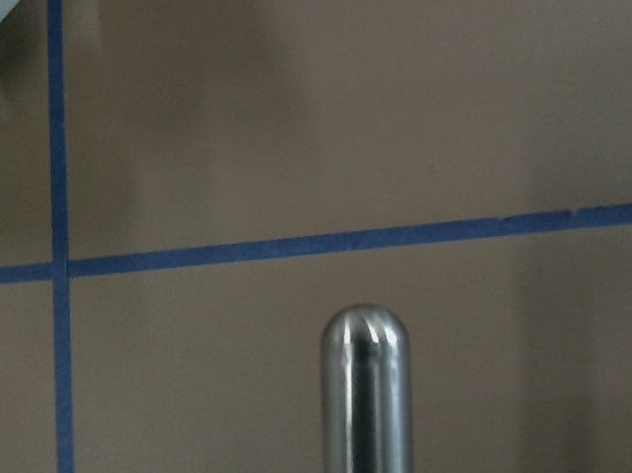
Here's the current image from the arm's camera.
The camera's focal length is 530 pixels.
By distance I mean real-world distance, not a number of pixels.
Measured point to point, pixel (45, 349) and pixel (129, 377) are 0.052 m apart.
Between pixel (554, 197) and pixel (344, 329), the lens is nearest to pixel (344, 329).
The distance from the camera to pixel (424, 346) comes out to 0.254 m.
Pixel (45, 349) lies at roughly 0.292 m from the camera.
In camera coordinates, pixel (127, 203) has a depth of 0.294 m.
